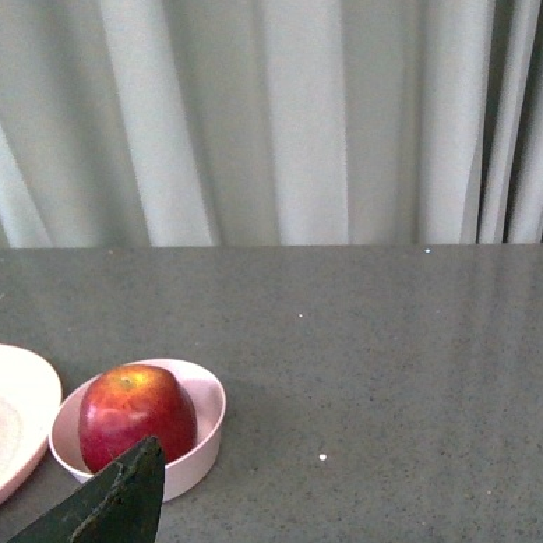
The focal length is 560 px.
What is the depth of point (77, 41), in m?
0.618
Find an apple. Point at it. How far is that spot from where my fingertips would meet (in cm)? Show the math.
Where the fingertips would meet: pixel (391, 452), depth: about 10.0 cm
Apple: pixel (134, 401), depth: about 35.9 cm
Forward = object depth - fingertip depth = 35.9 - 10.0 = 25.9 cm
Right of the fingertips: about -14.6 cm
Down from the fingertips: about 2.5 cm
Straight-line distance = sqrt(forward^2 + right^2 + down^2) = sqrt(25.9^2 + (-14.6)^2 + 2.5^2) = 29.8 cm
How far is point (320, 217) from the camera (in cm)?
70.0
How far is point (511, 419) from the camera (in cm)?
44.5
